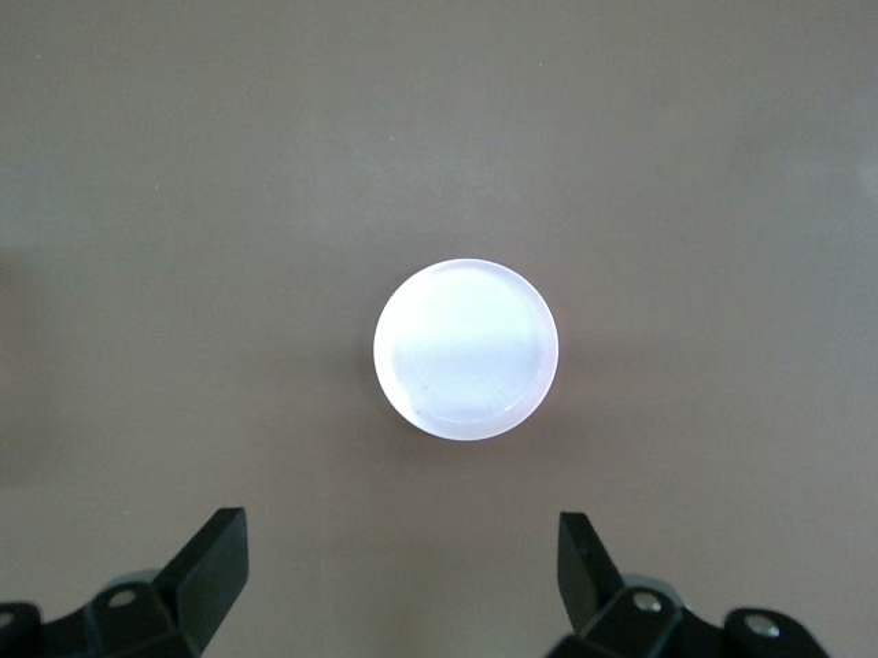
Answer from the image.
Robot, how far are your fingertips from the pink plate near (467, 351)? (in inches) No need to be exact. 15 inches.
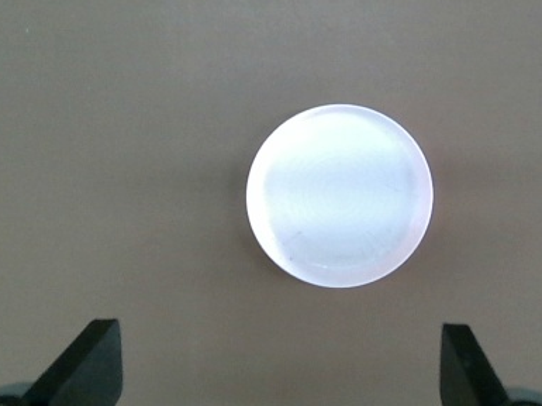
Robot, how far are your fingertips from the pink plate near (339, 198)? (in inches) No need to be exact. 15 inches.
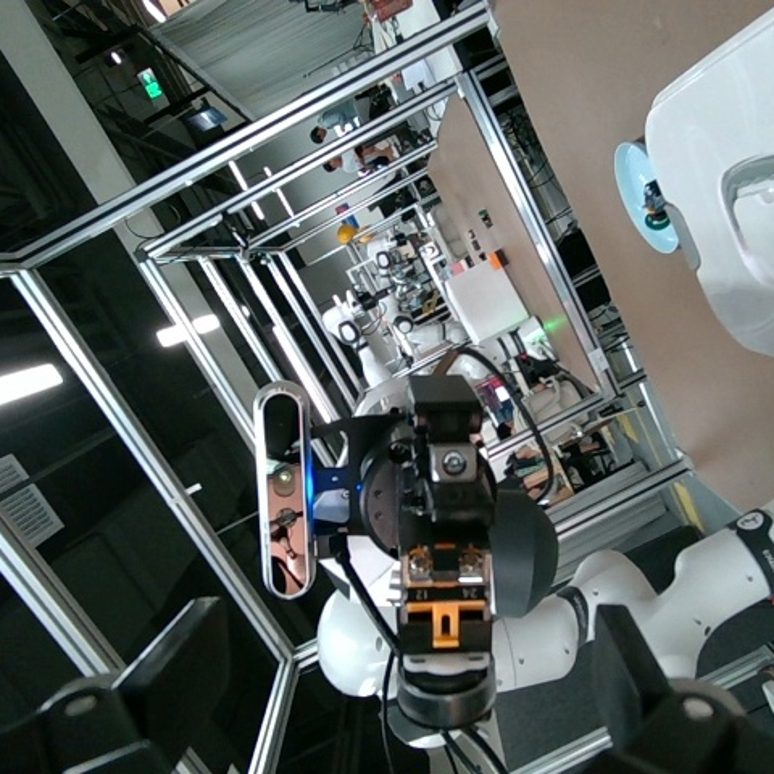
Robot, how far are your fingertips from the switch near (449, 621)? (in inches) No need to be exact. 6 inches.
